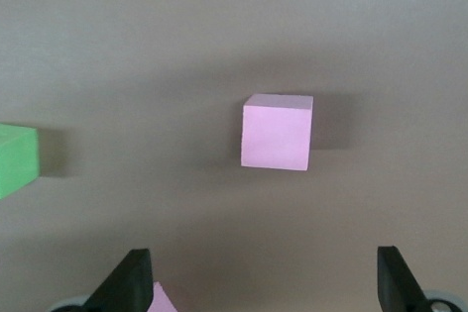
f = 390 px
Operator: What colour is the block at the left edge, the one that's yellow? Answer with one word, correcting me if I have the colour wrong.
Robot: Green
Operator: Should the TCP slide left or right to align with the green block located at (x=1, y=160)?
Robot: Left
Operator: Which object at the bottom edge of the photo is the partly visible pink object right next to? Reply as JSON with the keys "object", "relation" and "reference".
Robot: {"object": "partly visible pink object", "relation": "next to", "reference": "left gripper finger"}
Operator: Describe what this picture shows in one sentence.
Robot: A wrist or gripper camera looks at a plain greyish surface with a pink block near the middle, a green block partly in view at the left edge, and part of another pink object by the dark gripper finger at the bottom.
